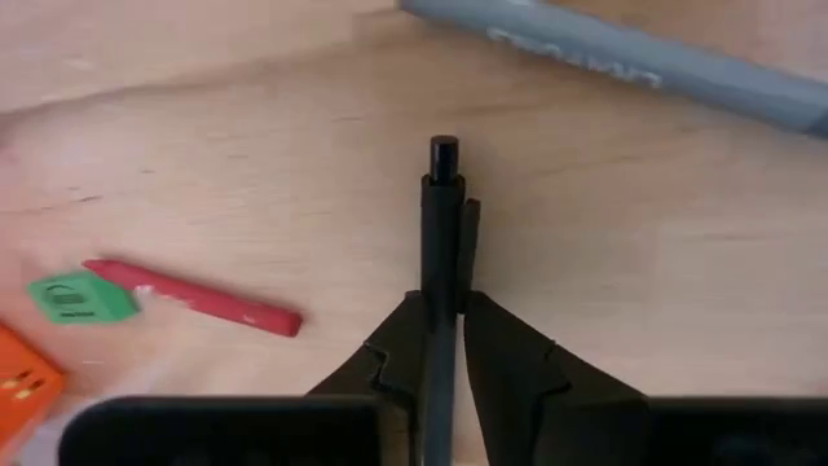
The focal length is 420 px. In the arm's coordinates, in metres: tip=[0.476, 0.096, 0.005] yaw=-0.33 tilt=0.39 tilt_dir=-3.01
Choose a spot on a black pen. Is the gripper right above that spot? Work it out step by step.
Black pen: pixel (441, 246)
Going straight down, the gripper lands at: (451, 307)
Error right in the image ≈ -0.002 m
Error up in the image ≈ 0.019 m
Image right, in the arm's axes = (cos(yaw), sin(yaw)) = (cos(-0.33), sin(-0.33)) = (0.946, -0.324)
Image up, in the arm's axes = (-sin(yaw), cos(yaw)) = (0.324, 0.946)
Move = error right × image right + error up × image up = -0.002 × (0.946, -0.324) + 0.019 × (0.324, 0.946) = (0.004, 0.019) m
Target = tip + move = (0.476, 0.096) + (0.004, 0.019) = (0.480, 0.115) m
Distance to move = √(0.004² + 0.019²) = 0.019 m
Lined up (within 0.02 m)? 0.019 < 0.02, so yes
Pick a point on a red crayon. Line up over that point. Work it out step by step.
Red crayon: pixel (194, 297)
Going straight down, the gripper lands at: (451, 307)
Error right in the image ≈ -0.089 m
Error up in the image ≈ -0.019 m, ignoring height (the point only appears above the landing spot because of the viewpoint)
Image right, in the arm's axes = (cos(yaw), sin(yaw)) = (cos(-0.33), sin(-0.33)) = (0.946, -0.324)
Image up, in the arm's axes = (-sin(yaw), cos(yaw)) = (0.324, 0.946)
Move = error right × image right + error up × image up = -0.089 × (0.946, -0.324) + (-0.019) × (0.324, 0.946) = (-0.090, 0.011) m
Target = tip + move = (0.476, 0.096) + (-0.090, 0.011) = (0.386, 0.107) m
Distance to move = √((-0.090)² + 0.011²) = 0.091 m
Lined up before the move (within 0.02 m)? 0.091 ≥ 0.02, so no
